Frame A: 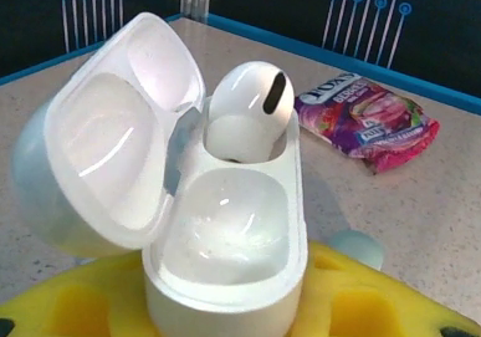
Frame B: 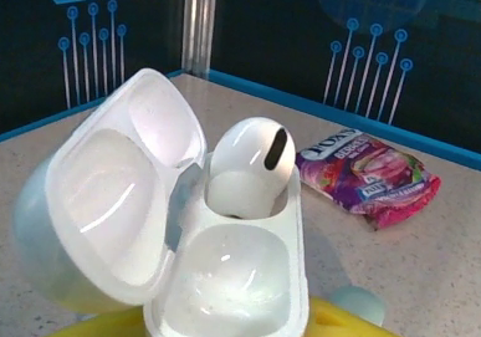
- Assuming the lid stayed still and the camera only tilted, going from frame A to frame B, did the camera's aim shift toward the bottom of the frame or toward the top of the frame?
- toward the top of the frame
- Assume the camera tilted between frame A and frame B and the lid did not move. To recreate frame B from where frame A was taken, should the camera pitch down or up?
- up
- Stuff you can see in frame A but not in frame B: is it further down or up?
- down
